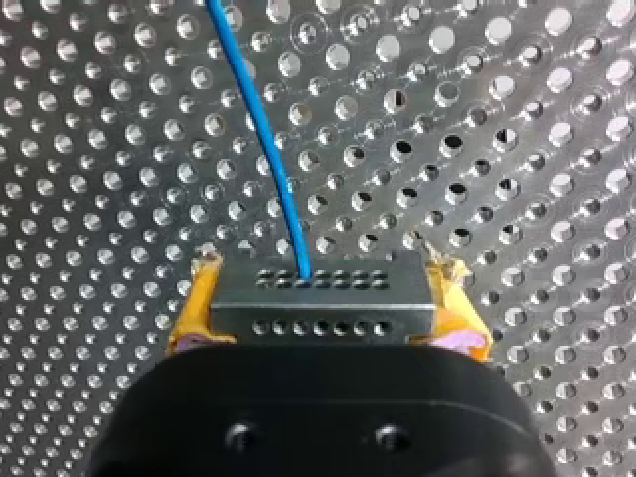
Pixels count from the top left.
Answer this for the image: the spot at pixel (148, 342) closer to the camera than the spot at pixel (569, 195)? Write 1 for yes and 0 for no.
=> 0
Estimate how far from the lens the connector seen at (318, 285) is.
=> 11.5 cm
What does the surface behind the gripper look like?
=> It is a shiny metal sheet covered in round holes.
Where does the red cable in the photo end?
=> The cable is blue, not red, and it ends at the top of the grey block with holes.
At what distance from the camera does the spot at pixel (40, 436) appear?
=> 40.3 cm
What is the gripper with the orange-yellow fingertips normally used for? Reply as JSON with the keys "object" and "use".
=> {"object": "gripper", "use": "grasping and holding objects"}
